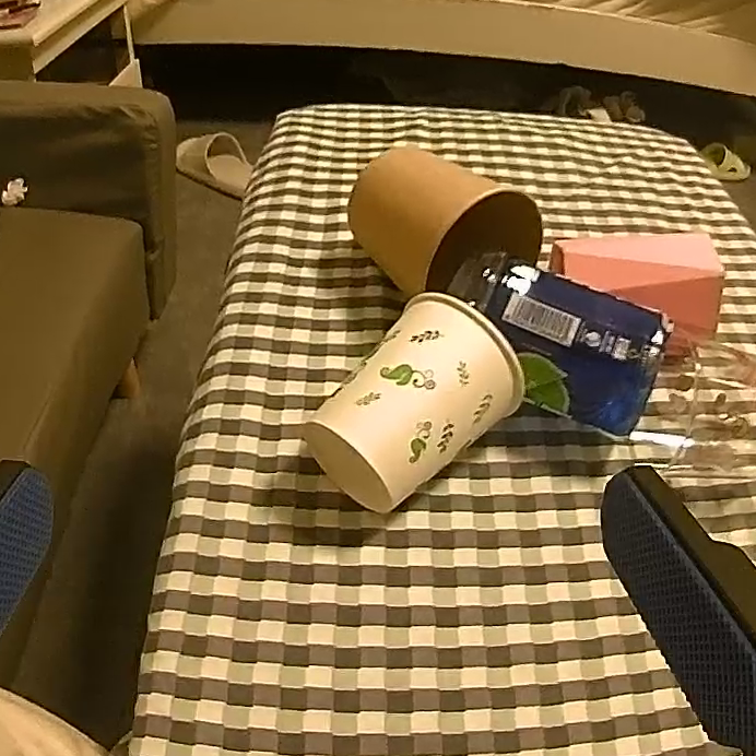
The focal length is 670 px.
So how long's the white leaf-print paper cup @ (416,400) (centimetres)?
9.6 cm
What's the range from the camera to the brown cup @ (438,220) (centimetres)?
33.2 cm
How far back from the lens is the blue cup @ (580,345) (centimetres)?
28.7 cm
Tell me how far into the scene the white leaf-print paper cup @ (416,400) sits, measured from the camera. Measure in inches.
10.5 in
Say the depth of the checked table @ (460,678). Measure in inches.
8.9 in
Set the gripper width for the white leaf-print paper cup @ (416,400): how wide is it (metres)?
0.057 m
